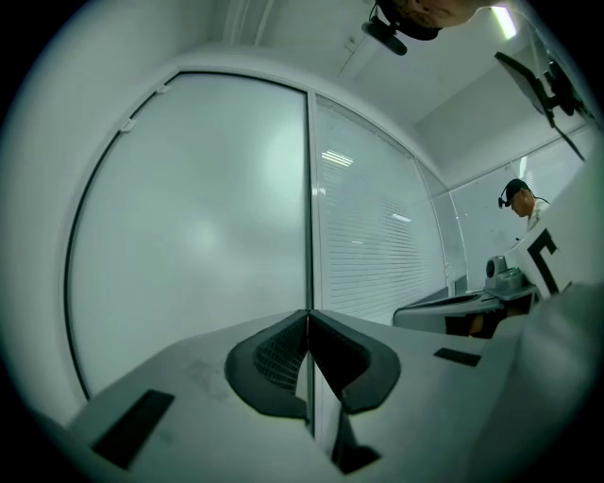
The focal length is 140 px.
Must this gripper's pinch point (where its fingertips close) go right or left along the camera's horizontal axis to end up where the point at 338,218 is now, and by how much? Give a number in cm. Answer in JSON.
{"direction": "right", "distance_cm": 12.3}

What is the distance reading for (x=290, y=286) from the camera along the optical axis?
1.379 ft

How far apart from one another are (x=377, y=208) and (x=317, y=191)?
0.366 m

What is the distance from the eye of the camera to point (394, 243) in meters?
0.674

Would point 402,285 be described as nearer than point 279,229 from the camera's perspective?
No

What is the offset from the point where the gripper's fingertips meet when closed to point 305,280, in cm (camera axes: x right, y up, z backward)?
(-0.7, -7.4, -33.3)

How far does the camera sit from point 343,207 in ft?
1.876

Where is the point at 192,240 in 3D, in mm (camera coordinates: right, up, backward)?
(-313, 1, -335)

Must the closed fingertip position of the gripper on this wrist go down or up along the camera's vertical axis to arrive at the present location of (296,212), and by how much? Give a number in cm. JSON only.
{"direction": "up", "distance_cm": 15.0}

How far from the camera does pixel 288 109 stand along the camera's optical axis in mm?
603

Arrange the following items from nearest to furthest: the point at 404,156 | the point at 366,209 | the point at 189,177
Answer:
the point at 189,177
the point at 366,209
the point at 404,156

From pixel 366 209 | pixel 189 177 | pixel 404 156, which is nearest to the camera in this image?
pixel 189 177

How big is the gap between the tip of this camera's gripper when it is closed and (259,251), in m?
0.330

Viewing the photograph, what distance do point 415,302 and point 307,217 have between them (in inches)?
31.51

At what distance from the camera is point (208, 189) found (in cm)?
38.0

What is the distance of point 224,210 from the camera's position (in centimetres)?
38.9

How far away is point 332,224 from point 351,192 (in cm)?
20.9

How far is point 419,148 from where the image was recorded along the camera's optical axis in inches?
55.74

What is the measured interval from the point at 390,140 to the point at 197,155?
1.454 metres

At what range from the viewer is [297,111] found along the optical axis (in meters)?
0.627

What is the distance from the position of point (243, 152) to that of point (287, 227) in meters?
0.331

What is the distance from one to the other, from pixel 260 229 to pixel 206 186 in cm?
22.7

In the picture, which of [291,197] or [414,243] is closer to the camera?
[291,197]

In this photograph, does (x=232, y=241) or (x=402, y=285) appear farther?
(x=402, y=285)

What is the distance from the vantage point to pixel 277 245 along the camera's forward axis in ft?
1.423

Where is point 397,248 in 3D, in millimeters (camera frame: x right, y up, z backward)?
(494, -43, -682)

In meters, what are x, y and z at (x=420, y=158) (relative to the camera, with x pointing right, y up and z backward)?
(1.358, 0.974, -1.264)
